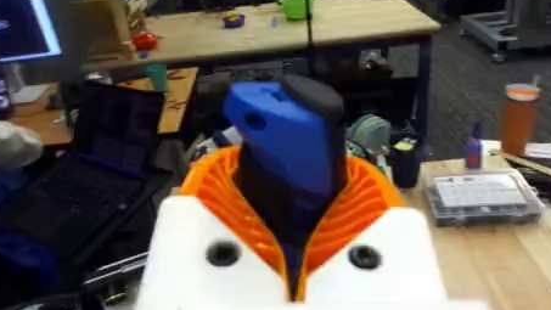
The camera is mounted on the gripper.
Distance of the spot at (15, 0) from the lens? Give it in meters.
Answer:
1.76 metres
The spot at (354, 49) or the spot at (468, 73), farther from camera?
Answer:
the spot at (468, 73)
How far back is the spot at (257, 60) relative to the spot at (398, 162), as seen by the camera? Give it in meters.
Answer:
1.38 metres
